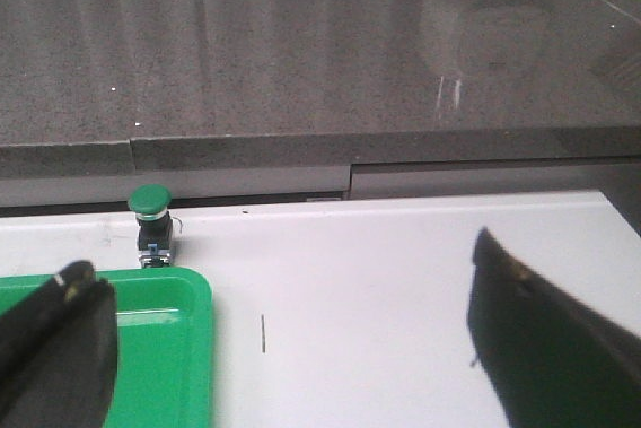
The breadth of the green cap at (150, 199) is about 3.7 centimetres.
